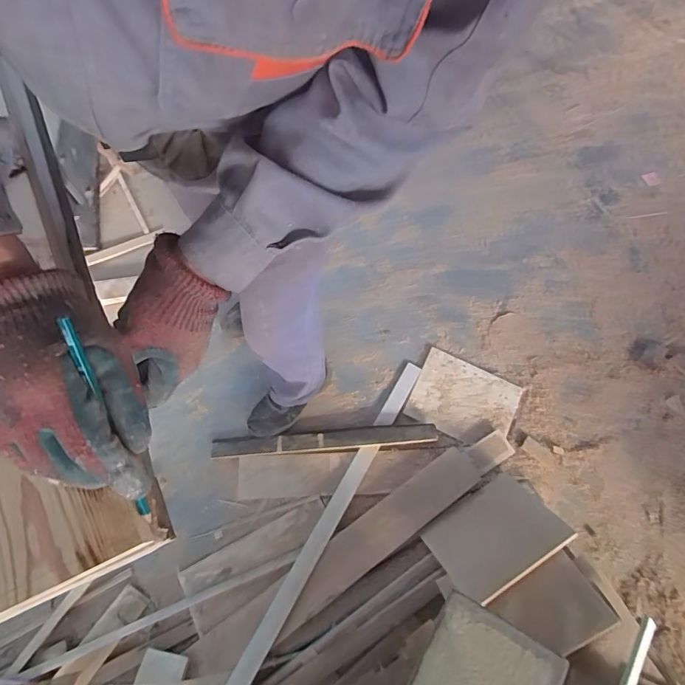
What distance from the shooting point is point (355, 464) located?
1.19 m

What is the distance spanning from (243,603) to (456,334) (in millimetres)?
936

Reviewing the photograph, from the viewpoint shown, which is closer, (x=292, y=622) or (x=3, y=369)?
(x=3, y=369)

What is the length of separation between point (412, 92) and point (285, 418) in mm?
1018

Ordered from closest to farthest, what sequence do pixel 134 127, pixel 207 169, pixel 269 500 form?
pixel 134 127 < pixel 207 169 < pixel 269 500

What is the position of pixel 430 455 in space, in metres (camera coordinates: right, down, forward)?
(0.245, 0.314, 1.203)

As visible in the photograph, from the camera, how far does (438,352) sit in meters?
1.32

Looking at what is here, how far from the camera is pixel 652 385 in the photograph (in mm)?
1287

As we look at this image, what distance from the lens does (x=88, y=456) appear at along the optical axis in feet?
0.83

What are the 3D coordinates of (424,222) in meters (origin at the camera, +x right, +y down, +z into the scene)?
(0.285, -0.416, 1.503)

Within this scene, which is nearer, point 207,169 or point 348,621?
point 207,169

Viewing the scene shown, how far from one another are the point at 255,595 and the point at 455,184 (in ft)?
4.68

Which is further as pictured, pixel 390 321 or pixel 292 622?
pixel 390 321

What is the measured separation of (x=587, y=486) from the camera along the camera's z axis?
1217mm

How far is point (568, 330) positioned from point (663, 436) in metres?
0.40

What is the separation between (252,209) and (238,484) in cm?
100.2

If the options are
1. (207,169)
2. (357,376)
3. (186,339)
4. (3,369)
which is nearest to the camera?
(3,369)

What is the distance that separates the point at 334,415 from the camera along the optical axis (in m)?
1.24

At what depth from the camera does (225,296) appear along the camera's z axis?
369mm

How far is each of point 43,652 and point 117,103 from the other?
50.45 inches

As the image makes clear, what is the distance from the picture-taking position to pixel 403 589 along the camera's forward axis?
1051 millimetres

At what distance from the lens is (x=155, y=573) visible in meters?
1.10

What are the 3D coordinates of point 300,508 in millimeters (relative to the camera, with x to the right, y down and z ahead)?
(-111, 442, 1152)
